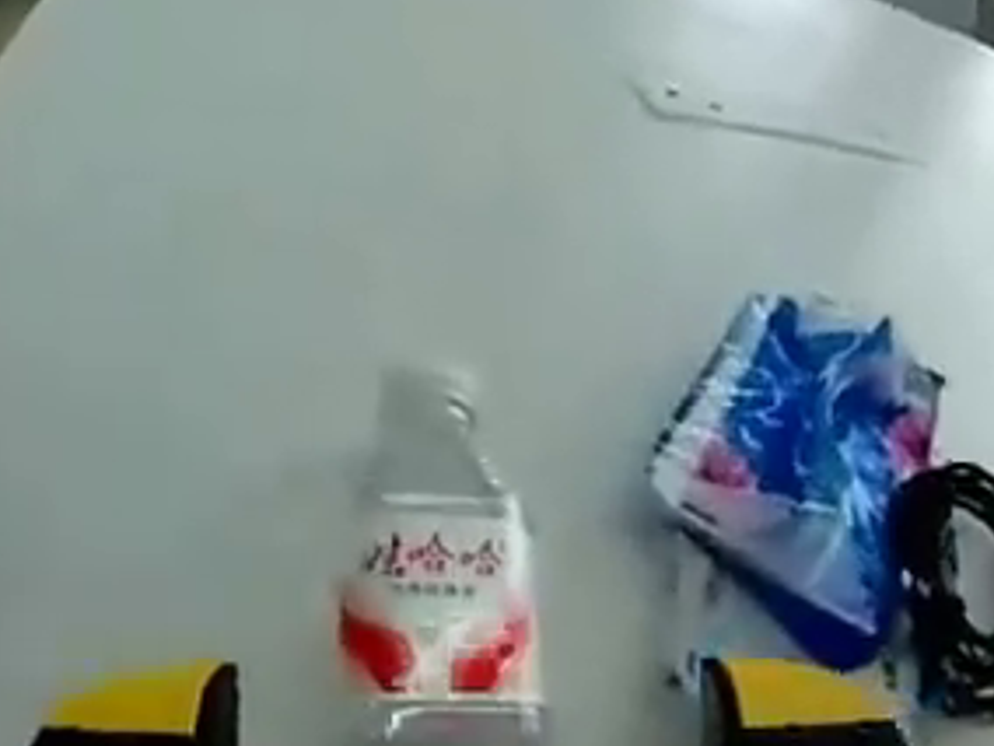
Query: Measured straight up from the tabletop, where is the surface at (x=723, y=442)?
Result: 29 millimetres
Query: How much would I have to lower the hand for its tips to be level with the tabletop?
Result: 87 millimetres
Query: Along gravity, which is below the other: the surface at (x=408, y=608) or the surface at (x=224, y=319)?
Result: the surface at (x=224, y=319)
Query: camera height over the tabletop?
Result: 210 millimetres
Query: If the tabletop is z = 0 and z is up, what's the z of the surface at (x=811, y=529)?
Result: 43 millimetres
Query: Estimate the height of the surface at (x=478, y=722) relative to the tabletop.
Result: 50 millimetres
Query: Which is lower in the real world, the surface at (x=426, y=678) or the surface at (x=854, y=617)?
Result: the surface at (x=854, y=617)
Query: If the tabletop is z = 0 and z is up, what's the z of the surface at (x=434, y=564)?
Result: 53 millimetres
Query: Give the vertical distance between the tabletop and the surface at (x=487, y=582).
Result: 54 millimetres
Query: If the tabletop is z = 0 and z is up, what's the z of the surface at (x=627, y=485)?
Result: 0 millimetres
